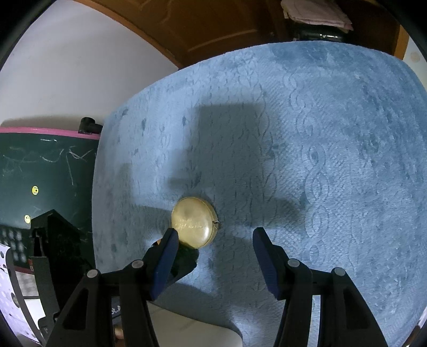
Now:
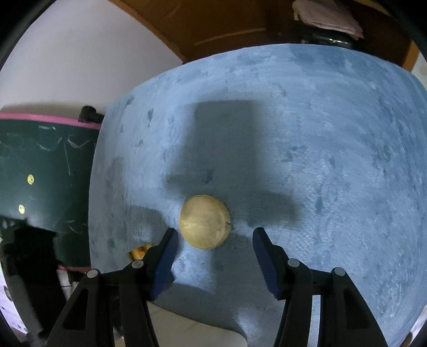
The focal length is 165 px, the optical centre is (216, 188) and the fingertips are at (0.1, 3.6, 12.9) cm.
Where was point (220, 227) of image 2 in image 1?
[208, 226]
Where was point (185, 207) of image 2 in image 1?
[175, 209]
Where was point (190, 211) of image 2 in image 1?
[180, 213]
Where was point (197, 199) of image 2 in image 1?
[185, 201]
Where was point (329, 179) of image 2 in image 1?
[312, 174]
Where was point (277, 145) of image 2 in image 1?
[259, 144]
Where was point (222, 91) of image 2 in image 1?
[207, 97]
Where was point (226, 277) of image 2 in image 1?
[220, 276]
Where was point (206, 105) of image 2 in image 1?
[192, 112]
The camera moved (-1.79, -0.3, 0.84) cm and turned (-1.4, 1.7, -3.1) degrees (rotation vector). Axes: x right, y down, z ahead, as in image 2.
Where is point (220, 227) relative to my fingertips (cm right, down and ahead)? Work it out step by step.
In image 1: (208, 226)
Lens distortion: small
Without the rotation = (208, 226) rotated by (1.4, -1.7, 3.1) degrees = (201, 221)
Disparity in x = 201 - 220 = -19 px
Pixels from centre = 201 - 216 = -15 px
Depth = (focal length * move right - pixels from centre * move ahead) / disparity = (165 * (-1.79) - (-15) * 0.84) / (-19) = (-295.35 - (-12.6)) / (-19) = -282.75 / (-19) = 14.9 cm
Right of the camera = (x - centre x) * depth / focal length = (220 - 216) * 14.9 / 165 = 0.4 cm
Down from the camera = (y - centre y) * depth / focal length = (227 - 188) * 14.9 / 165 = 3.5 cm
Offset = (right, down, depth) - fingertips = (0.4, 3.5, 14.9) - (0.1, 3.6, 12.9) = (0.3, -0.1, 2.0) cm
Is that point where the fingertips would close? no
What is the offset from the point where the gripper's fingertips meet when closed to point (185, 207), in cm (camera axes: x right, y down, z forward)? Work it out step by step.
In image 1: (175, 209)
Lens distortion: small
Without the rotation = (175, 209) rotated by (1.4, -1.7, 3.1) degrees = (169, 203)
Disparity in x = 169 - 185 = -16 px
Pixels from centre = 169 - 216 = -47 px
Depth = (focal length * move right - pixels from centre * move ahead) / disparity = (165 * (-1.79) - (-47) * 0.84) / (-16) = (-295.35 - (-39.48)) / (-16) = -255.87 / (-16) = 16.0 cm
Right of the camera = (x - centre x) * depth / focal length = (185 - 216) * 16.0 / 165 = -3.0 cm
Down from the camera = (y - centre y) * depth / focal length = (207 - 188) * 16.0 / 165 = 1.8 cm
Offset = (right, down, depth) - fingertips = (-3.0, 1.8, 16.0) - (0.1, 3.6, 12.9) = (-3.1, -1.8, 3.1) cm
Is that point where the fingertips would close? no
